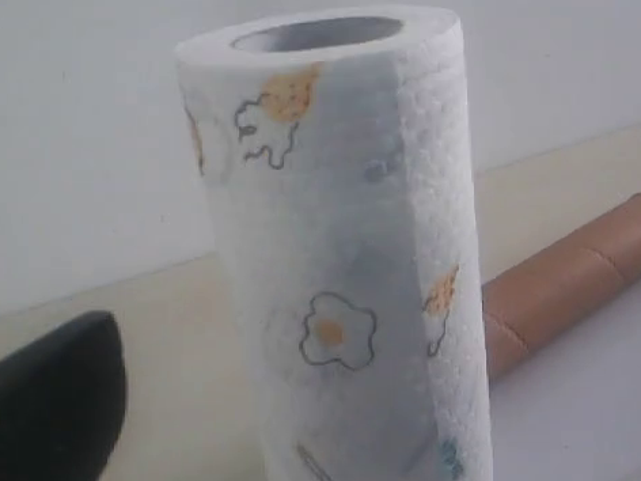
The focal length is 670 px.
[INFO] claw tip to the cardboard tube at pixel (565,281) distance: 332 mm
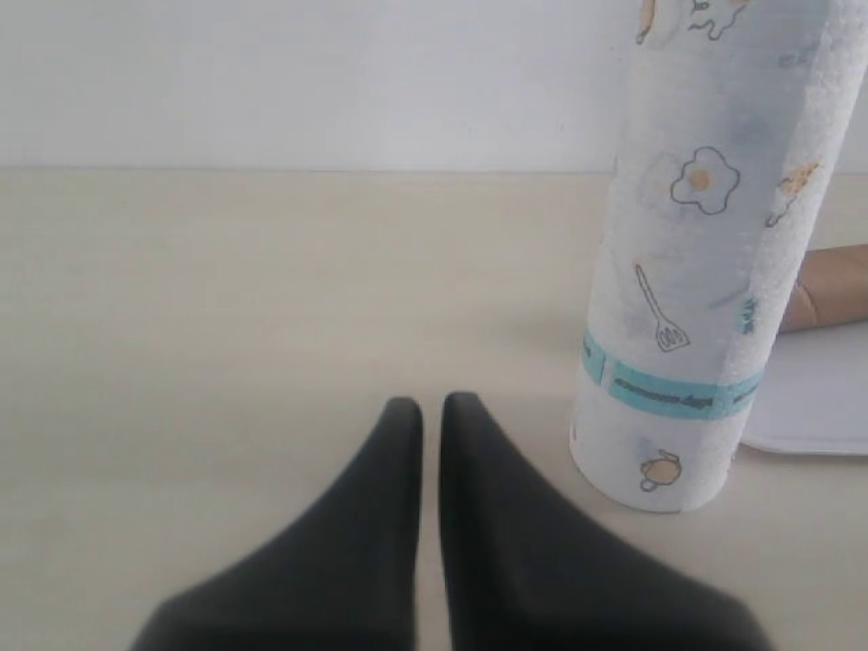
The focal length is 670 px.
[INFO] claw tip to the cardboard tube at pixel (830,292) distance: 406 mm
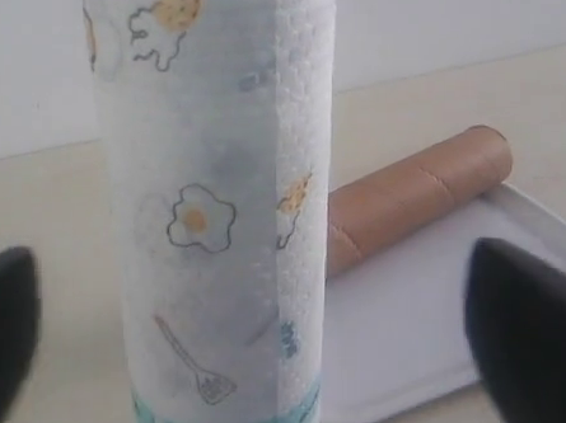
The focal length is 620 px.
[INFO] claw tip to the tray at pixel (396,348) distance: 275 mm
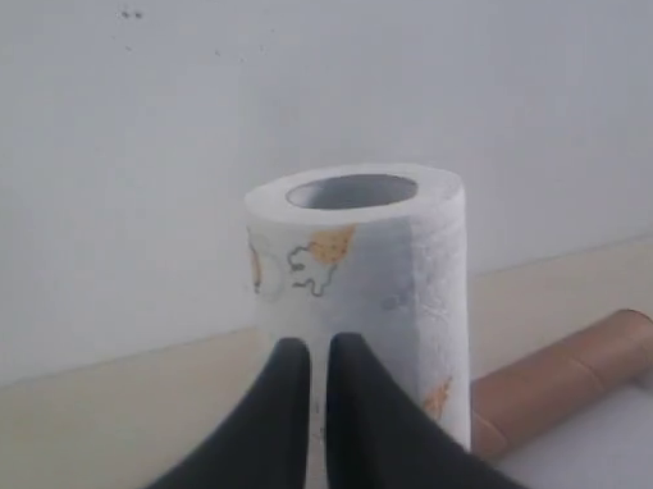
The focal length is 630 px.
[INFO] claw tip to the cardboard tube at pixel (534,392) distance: 367 mm
